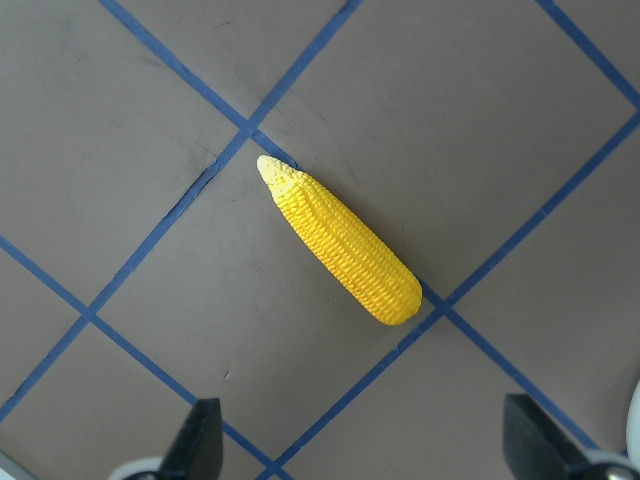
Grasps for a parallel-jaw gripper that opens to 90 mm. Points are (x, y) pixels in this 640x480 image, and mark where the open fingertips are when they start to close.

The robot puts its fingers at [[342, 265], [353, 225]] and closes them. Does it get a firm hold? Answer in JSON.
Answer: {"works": false, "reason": "too_narrow"}

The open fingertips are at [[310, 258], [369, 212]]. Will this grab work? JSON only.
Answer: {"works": true}

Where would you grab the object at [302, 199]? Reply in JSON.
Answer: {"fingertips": [[307, 259], [365, 205]]}

